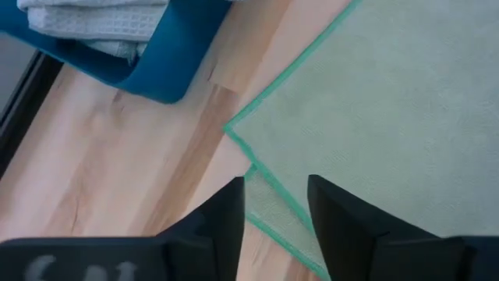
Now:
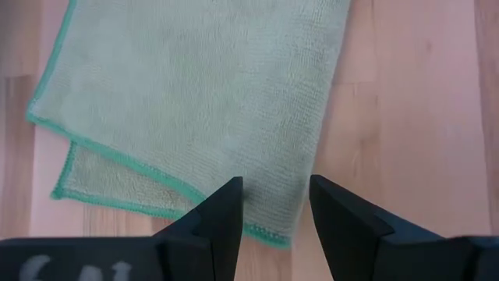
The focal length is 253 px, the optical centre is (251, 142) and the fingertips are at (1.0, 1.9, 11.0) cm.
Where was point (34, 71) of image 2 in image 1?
[241, 92]
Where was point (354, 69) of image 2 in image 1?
out of view
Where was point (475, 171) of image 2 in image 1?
out of view
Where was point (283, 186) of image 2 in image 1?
out of view
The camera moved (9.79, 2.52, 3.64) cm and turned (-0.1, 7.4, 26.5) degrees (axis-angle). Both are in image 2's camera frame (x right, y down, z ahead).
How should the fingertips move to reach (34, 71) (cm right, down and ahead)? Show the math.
Match in image 1: (241, 92)
Lens distortion: small
Corrected for the turn = (241, 92) rotated by (0.1, -7.4, -26.5) degrees = (187, 108)
Shift in x = 187 − 34 = 153 px
Pixels from centre = 187 − 251 = -64 px
Depth = (focal length × move right − pixels from centre × move ahead) / shift = (253 × 9.79 − (-64) × 3.64) / 153 = (2476.87 − (-232.96)) / 153 = 2709.83 / 153 = 17.7 cm
Right of the camera ≈ -15.4 cm
Down from the camera ≈ -5.1 cm
From the fingertips = (right, down, depth) − fingertips = (-15.4, -5.1, 17.7) − (1.0, 1.9, 11.0) = (-16.4, -7.0, 6.7) cm
Between the fingers? no
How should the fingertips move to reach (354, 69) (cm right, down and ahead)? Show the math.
Match in image 1: out of view, so can't triangulate
Estimated depth ≈ 12.8 cm
Right of the camera = (x − centre x) × depth / focal length = (354 − 251) × 12.8 / 253 = 5.2 cm
Down from the camera = (y − centre y) × depth / focal length = (69 − 142) × 12.8 / 253 = -3.7 cm
From the fingertips = (right, down, depth) − fingertips = (5.2, -3.7, 12.8) − (1.0, 1.9, 11.0) = (4.2, -5.6, 1.8) cm
Between the fingers? no
